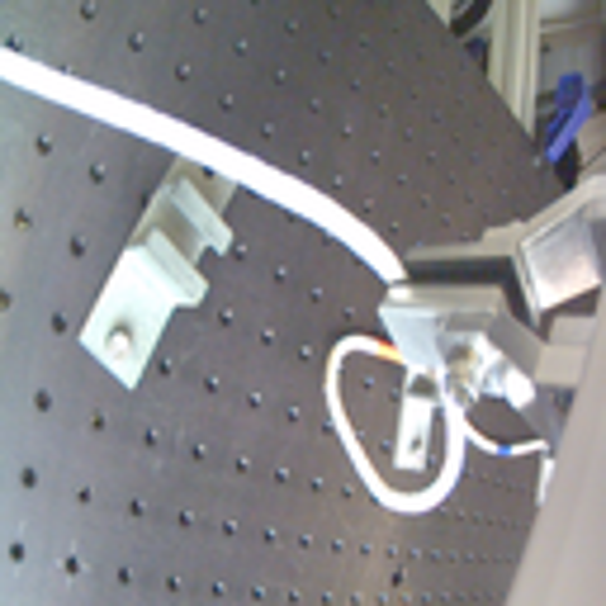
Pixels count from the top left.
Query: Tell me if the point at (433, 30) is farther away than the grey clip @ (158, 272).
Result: yes
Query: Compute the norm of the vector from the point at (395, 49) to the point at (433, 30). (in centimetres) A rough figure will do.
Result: 5 cm
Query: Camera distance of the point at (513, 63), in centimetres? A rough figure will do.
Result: 45 cm
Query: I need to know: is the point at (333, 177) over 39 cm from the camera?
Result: no
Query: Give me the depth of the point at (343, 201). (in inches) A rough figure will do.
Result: 11 in
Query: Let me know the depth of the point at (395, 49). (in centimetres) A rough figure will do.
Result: 31 cm
